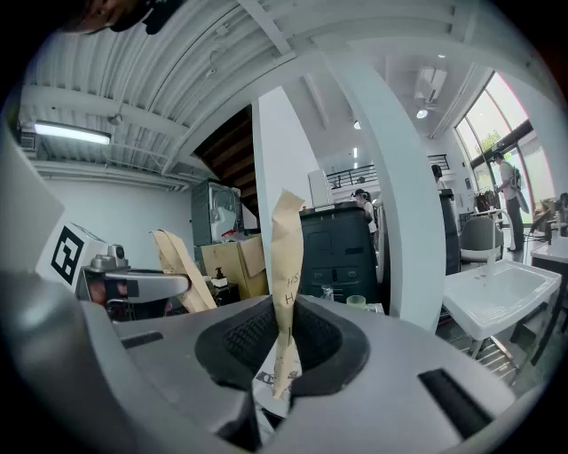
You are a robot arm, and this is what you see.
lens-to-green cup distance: 49.3 cm
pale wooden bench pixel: can't see any pale wooden bench
